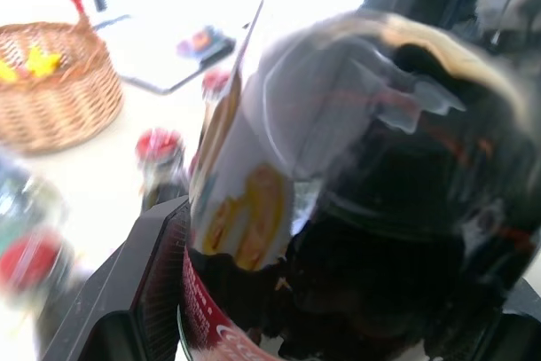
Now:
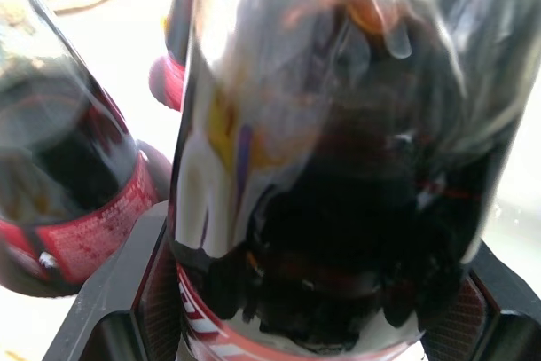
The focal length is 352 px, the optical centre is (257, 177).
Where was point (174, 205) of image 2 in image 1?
on the gripper
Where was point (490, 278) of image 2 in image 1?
on the gripper
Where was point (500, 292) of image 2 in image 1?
on the gripper
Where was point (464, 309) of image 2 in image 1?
on the gripper
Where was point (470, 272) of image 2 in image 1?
on the gripper
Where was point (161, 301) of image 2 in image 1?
on the gripper
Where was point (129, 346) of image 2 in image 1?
on the gripper
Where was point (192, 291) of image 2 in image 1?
on the gripper
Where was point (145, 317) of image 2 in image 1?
on the gripper
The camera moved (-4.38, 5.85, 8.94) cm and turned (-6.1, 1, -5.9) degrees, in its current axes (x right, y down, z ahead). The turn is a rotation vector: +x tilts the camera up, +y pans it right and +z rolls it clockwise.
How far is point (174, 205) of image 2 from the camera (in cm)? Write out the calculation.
In image 1: it moves with the camera, so can't triangulate
Estimated depth ≈ 6.2 cm
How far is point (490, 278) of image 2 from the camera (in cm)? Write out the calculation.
In image 1: it moves with the camera, so can't triangulate
Estimated depth ≈ 6.4 cm
